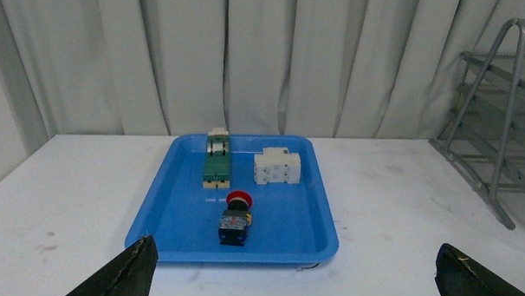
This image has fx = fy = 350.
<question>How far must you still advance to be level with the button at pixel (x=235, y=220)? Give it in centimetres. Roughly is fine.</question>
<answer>29 centimetres or so.</answer>
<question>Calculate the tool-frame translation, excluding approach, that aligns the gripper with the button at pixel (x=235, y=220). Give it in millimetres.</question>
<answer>It's 41 millimetres to the left and 224 millimetres down.</answer>
